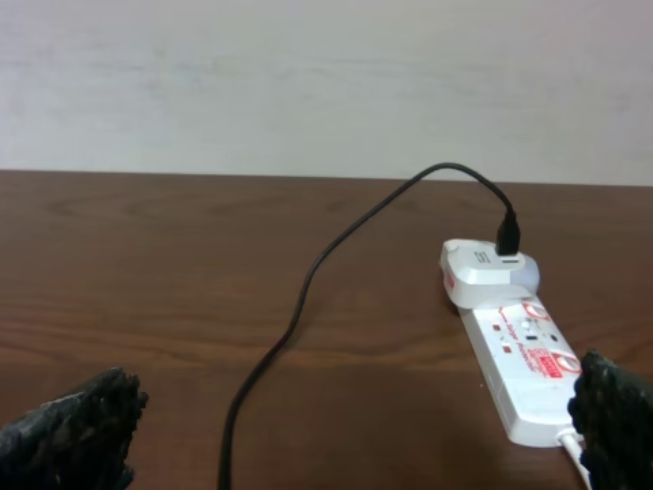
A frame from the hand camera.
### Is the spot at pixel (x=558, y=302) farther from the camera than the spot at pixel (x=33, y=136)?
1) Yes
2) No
2

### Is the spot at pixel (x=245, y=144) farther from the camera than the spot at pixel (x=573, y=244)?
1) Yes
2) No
1

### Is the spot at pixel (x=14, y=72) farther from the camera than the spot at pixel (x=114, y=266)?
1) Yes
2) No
1

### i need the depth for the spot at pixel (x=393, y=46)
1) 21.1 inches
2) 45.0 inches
1

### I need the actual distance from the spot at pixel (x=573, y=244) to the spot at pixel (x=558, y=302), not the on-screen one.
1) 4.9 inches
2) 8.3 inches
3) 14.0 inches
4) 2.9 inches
1

